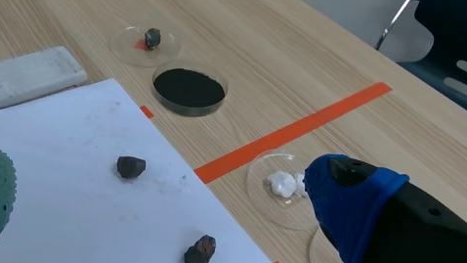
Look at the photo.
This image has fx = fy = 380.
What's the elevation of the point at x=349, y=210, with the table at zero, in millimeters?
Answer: Measured up from the table, the point at x=349, y=210 is at 216 millimeters.
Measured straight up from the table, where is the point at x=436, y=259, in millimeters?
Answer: Relative to the table, the height of the point at x=436, y=259 is 231 millimeters.
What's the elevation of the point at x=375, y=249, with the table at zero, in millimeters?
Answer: Measured up from the table, the point at x=375, y=249 is at 215 millimeters.
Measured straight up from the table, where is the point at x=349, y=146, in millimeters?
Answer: Relative to the table, the height of the point at x=349, y=146 is 0 millimeters.
